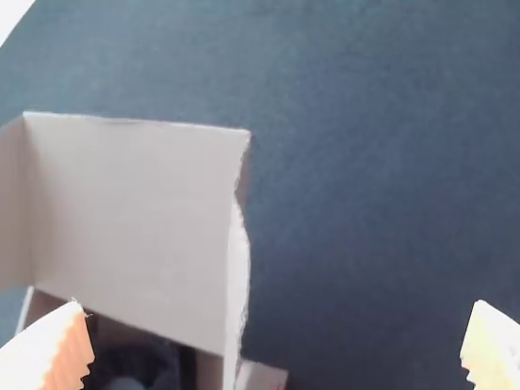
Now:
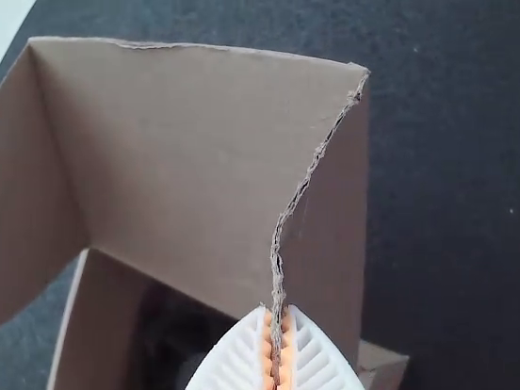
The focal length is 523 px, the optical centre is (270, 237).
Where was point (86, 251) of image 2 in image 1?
[31, 288]
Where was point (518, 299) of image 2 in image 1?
[373, 324]
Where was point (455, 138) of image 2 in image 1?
[316, 205]
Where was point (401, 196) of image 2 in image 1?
[273, 252]
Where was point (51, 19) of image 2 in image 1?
out of view
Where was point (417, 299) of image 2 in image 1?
[289, 330]
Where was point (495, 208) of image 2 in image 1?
[349, 256]
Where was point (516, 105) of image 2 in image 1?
[368, 174]
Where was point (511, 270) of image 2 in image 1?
[366, 303]
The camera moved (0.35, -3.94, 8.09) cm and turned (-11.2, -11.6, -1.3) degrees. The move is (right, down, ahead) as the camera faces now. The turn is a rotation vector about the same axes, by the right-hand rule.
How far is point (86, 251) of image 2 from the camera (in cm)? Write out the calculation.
Match in image 1: (31, 288)
Lens distortion: too large to triangulate
Depth by eye ≈ 26.4 cm
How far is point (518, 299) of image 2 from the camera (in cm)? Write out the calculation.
Match in image 1: (373, 324)
Lens distortion: too large to triangulate
Depth by eye ≈ 26.0 cm
